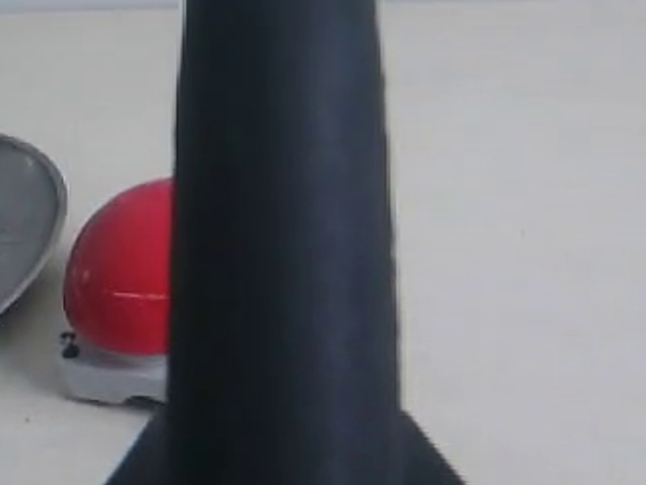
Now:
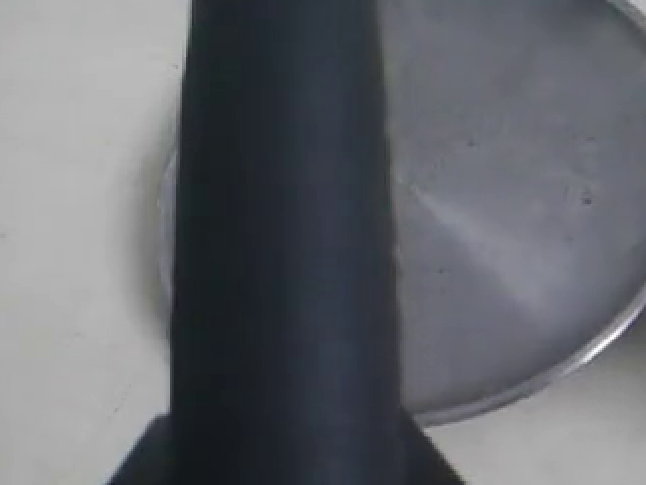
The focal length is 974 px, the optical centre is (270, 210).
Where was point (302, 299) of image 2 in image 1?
moved
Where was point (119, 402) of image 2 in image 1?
out of view
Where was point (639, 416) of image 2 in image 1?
out of view
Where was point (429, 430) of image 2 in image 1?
out of view
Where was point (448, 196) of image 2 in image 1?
out of view
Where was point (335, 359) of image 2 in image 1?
moved
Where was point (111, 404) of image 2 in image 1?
out of view
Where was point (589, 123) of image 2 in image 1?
[7, 224]
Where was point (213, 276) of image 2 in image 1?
moved
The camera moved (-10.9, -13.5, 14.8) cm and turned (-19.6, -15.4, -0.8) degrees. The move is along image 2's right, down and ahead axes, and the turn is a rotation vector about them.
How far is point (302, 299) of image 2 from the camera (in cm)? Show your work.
Match in image 1: it moved, so can't triangulate
Depth by eye ≈ 7.8 cm
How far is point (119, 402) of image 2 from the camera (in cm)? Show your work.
Match in image 1: out of view, so can't triangulate
Depth by eye ≈ 35.8 cm
